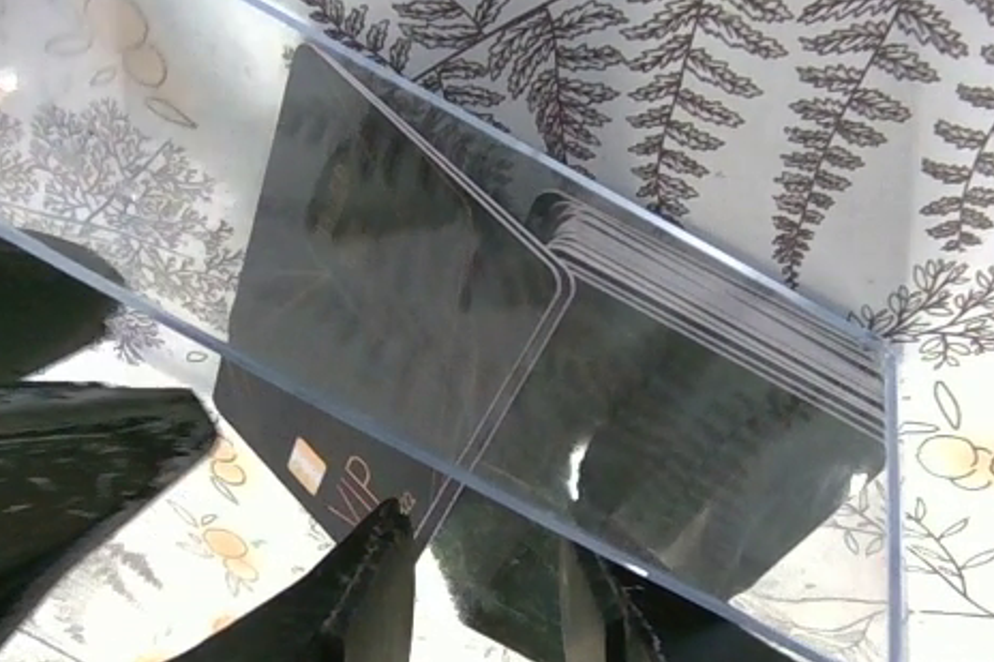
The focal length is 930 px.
Is the tool tip left of the black card @ [403, 294]?
Options: No | Yes
Answer: No
I need the approach-axis distance from the fingertips to the black card @ [403, 294].
Options: 5.6 centimeters | 24.2 centimeters | 11.6 centimeters | 2.7 centimeters
Answer: 2.7 centimeters
